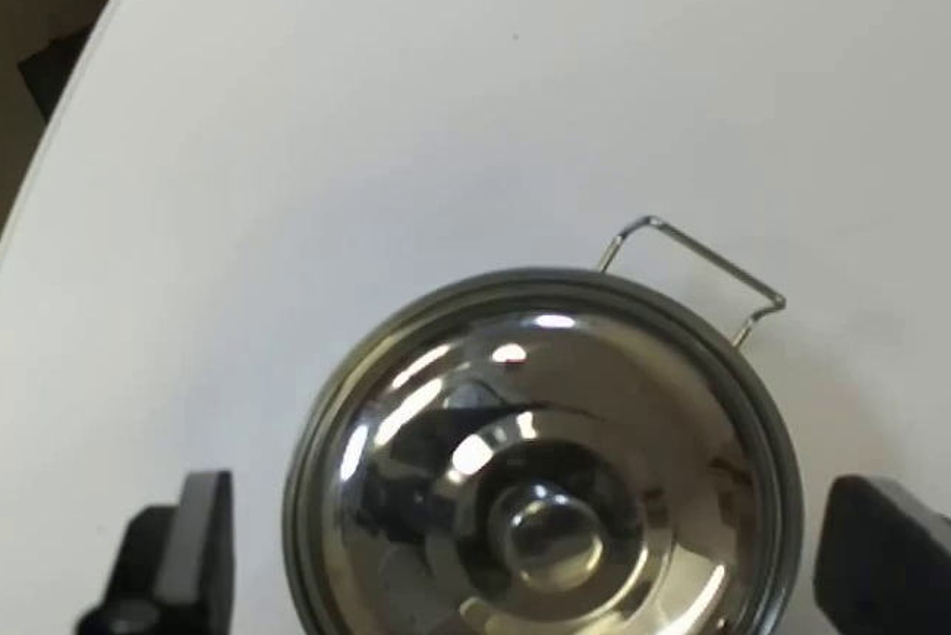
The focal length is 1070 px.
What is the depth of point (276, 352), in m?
0.252
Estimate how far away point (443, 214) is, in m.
0.249
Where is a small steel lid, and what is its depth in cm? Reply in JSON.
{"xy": [544, 481], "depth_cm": 20.4}
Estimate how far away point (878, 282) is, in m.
0.245
